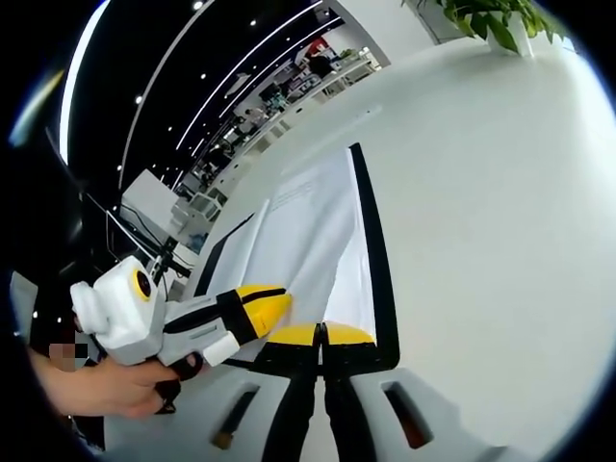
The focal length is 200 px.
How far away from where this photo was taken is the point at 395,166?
0.21 meters

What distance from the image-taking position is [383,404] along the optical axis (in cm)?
4.3

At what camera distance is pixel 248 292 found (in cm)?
18.5

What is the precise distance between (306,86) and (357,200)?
15.515 feet

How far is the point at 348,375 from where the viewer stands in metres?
0.06

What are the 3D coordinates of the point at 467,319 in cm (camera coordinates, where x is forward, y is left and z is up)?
(8.8, -8.8, -4.9)

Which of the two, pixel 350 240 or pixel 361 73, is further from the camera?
pixel 361 73

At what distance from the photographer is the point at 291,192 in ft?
1.11

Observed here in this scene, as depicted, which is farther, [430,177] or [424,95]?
[424,95]

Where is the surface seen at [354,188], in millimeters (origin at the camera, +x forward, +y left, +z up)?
(232, -45, 55)

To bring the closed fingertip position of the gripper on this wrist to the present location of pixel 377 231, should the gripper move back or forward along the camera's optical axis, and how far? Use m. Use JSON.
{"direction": "forward", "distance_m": 0.049}

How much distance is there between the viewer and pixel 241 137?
4598mm

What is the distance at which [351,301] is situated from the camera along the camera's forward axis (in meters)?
0.14

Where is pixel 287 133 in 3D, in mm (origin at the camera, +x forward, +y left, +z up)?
(919, 146, 510)

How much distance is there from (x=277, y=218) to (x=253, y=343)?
18.7 centimetres

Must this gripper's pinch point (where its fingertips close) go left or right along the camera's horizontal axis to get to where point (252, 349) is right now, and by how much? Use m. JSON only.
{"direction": "left", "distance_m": 0.070}

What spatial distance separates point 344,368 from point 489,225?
0.433 ft

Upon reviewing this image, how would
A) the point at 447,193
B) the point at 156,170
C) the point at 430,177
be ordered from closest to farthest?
the point at 447,193, the point at 430,177, the point at 156,170

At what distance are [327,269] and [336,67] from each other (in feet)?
15.82

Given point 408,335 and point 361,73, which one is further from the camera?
point 361,73

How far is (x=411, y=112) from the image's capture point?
26.4 cm

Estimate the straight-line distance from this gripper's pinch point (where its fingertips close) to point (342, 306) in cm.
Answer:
2.3

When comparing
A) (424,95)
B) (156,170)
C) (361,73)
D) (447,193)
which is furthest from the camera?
(156,170)

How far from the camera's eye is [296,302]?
6.93 inches

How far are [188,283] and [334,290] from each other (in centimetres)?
62.8

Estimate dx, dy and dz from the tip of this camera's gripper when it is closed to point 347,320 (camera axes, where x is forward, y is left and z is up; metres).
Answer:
(0.005, -0.018, 0.003)

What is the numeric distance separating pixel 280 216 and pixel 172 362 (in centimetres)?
24.9
